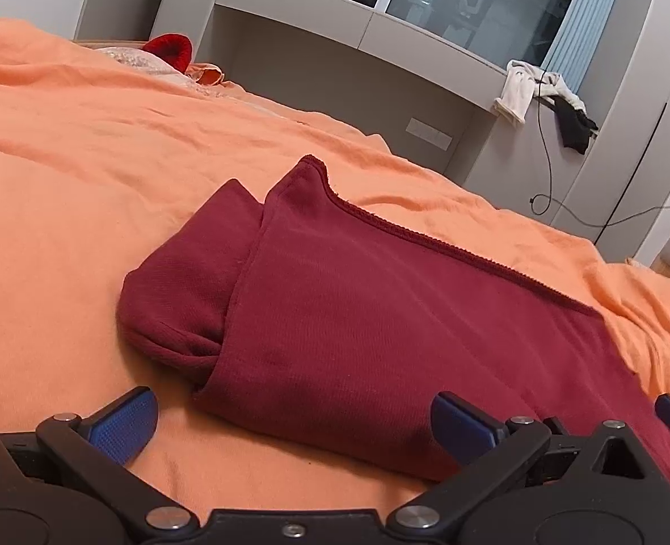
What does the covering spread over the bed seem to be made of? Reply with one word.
Fabric
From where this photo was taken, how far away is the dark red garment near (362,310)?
Approximately 0.205 m
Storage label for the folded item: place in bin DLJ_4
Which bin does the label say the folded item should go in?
Bin DLJ_4
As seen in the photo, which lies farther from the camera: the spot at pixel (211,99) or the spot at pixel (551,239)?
The spot at pixel (551,239)
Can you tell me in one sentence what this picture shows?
A folded dark red garment lies on an orange bedspread in front of black gripper jaws with blue pads, with a window and pale grey furniture in the background.
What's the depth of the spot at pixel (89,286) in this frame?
Approximately 0.158 m
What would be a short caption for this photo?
Gripper facing folded clothing on a bed
